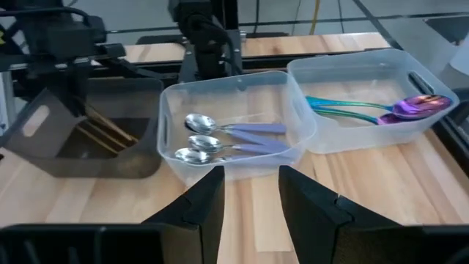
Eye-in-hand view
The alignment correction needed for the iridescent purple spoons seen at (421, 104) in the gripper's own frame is 25 centimeters to the right and 2 centimeters down.
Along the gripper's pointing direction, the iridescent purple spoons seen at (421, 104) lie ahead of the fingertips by 22 centimeters.
